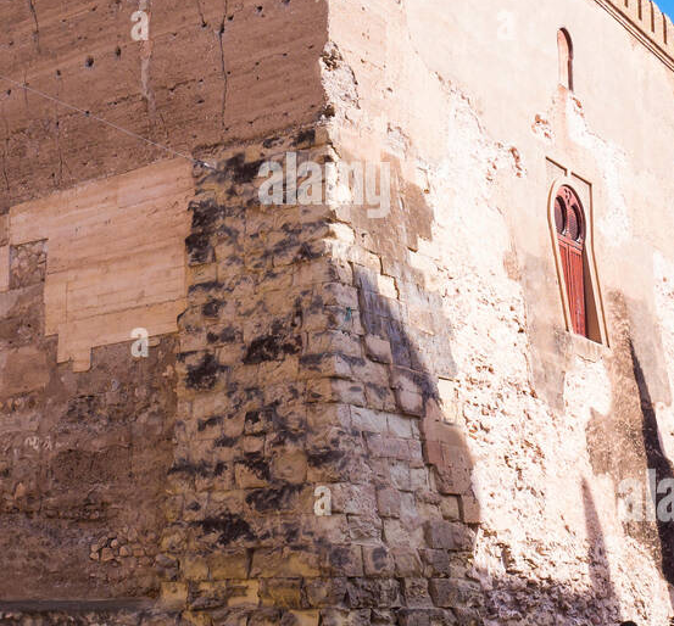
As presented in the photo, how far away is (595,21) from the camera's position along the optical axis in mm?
21201

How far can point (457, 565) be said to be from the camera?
14850 millimetres

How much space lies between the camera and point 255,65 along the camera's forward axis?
15.0 m

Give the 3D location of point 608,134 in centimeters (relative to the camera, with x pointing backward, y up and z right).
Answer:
(-2101, 266, 404)

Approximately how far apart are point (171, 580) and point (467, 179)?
5.86 metres

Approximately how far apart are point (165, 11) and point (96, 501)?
18.3 ft

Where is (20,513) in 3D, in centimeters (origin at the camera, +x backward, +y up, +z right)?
(-1661, -232, -369)

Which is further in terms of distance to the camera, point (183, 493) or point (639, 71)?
point (639, 71)

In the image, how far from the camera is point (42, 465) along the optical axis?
1644cm

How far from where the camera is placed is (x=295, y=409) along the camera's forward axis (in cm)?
1368

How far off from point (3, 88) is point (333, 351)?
688 cm

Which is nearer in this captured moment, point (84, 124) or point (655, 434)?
point (84, 124)

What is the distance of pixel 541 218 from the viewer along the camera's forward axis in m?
18.5

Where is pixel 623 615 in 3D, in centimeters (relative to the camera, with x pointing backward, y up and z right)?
(-1858, -390, 370)

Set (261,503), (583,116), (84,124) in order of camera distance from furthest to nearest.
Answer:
1. (583,116)
2. (84,124)
3. (261,503)

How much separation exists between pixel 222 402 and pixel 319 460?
1469 millimetres

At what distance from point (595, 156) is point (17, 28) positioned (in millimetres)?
8310

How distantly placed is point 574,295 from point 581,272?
19.8 inches

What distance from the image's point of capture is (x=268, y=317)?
1420 cm

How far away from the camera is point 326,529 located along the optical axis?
13219 mm

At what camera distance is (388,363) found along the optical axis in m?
14.4

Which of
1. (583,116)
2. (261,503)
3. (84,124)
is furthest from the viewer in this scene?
(583,116)

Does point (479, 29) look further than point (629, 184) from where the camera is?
No
